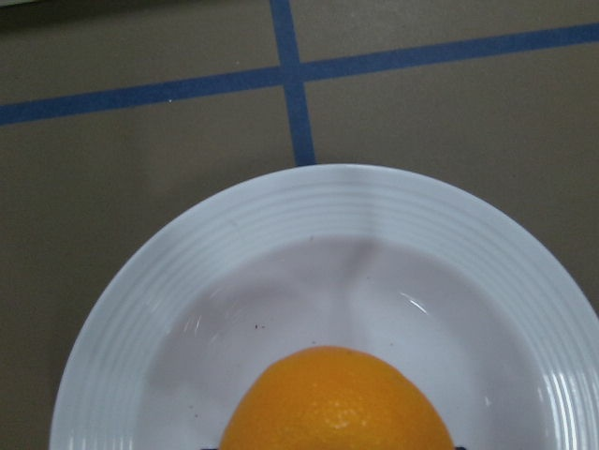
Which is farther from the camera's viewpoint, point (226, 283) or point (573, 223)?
point (573, 223)

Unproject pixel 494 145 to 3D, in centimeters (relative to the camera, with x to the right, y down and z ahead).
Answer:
(9.5, -4.0, 21.2)

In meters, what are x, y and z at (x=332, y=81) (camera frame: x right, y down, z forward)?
(0.016, -0.072, 0.215)

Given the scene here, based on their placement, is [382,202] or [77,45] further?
[77,45]

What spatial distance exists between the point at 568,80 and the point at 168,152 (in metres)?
0.20

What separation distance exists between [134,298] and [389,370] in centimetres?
10.0

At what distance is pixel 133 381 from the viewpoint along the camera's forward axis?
0.17 meters

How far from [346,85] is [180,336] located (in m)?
0.14

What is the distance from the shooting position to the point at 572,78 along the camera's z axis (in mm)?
216

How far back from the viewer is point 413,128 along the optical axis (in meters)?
0.21

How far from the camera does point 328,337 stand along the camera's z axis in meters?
0.19

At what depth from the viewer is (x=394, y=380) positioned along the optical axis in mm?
149

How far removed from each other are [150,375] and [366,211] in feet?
0.35

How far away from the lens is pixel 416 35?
0.22 metres

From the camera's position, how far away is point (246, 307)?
184 millimetres

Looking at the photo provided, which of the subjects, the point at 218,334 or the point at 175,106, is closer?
the point at 218,334

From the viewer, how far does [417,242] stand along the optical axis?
6.92 inches

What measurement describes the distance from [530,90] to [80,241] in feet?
0.76

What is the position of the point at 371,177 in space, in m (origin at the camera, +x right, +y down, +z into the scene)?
(0.028, -0.020, 0.173)

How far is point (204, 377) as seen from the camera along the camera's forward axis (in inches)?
7.25

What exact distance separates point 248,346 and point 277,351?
13mm
